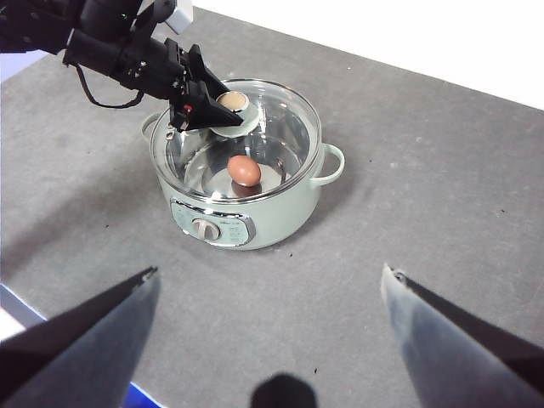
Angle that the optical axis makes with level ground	55 degrees
